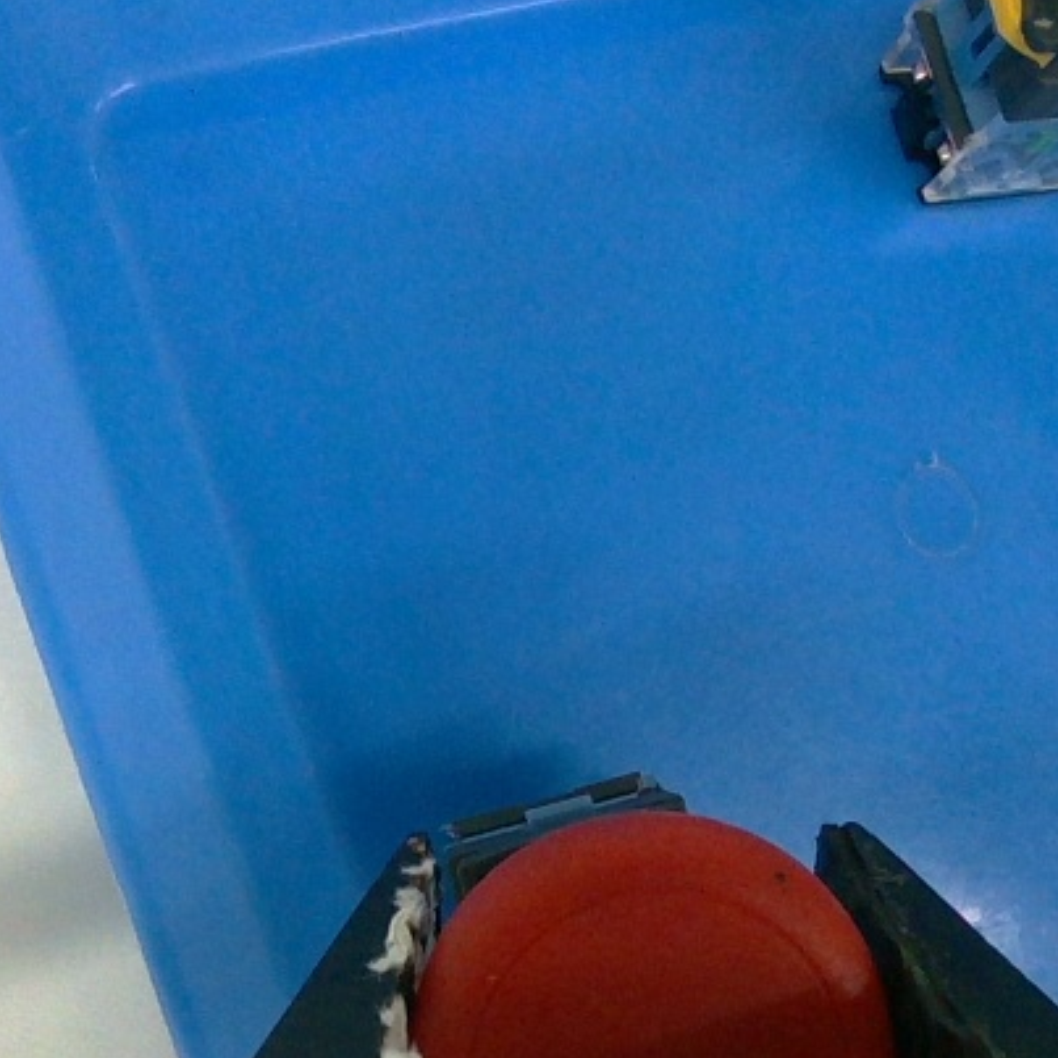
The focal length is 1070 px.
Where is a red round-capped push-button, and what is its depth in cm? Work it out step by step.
Position in the image: (655, 1025)
Edges: (416, 1025), (888, 1025)
Size in the image = 888 − 416 = 472 px
True size ≈ 3.5 cm
Depth = focal length × true size / size in the image = 1070 × 3.5 / 472 = 7.9 cm
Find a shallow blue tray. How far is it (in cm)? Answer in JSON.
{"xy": [492, 395], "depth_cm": 16.5}
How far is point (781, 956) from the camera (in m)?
0.078
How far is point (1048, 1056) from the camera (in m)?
0.070
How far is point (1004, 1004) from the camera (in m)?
0.074
